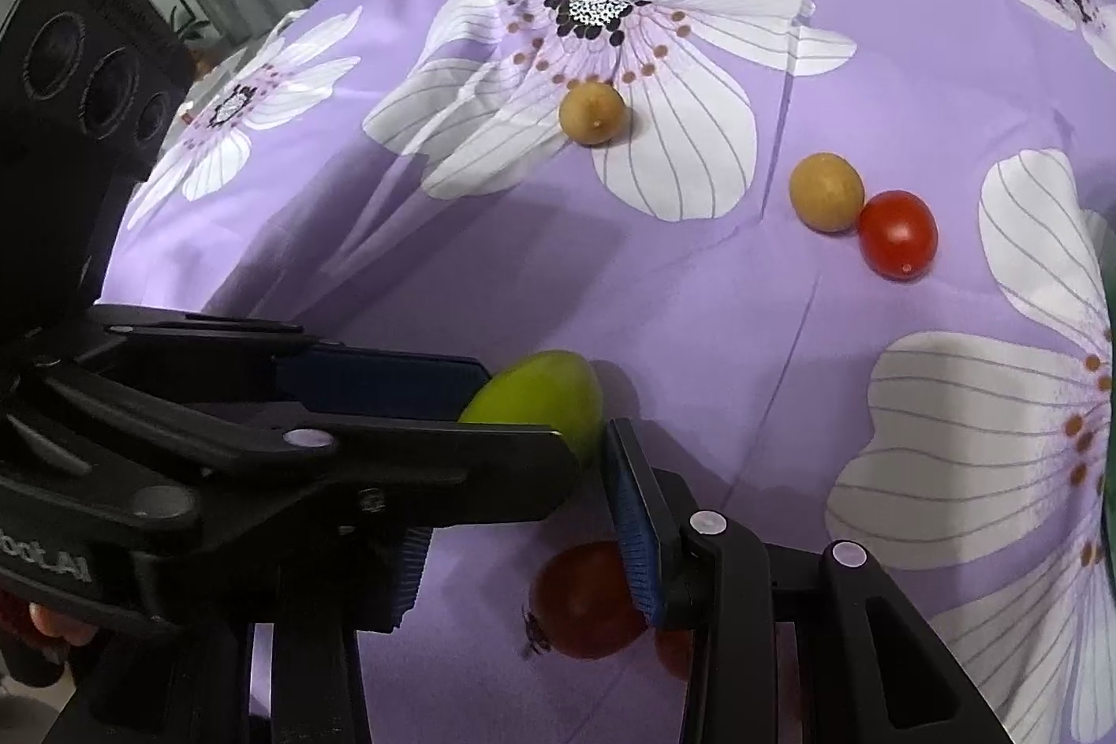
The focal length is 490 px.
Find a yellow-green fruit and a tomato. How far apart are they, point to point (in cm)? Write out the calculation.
Yellow-green fruit: pixel (554, 386), depth ≈ 10.5 cm
Tomato: pixel (895, 223), depth ≈ 11.5 cm
Gap across the image ≈ 11.4 cm
Depth gap = 11.5 − 10.5 = 1.0 cm
Distance = √(gap across the image² + depth gap²) = √(11.4² + 1.0²) = 11.4 cm
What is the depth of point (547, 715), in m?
0.09
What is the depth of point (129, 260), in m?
0.26
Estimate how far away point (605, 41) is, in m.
0.20
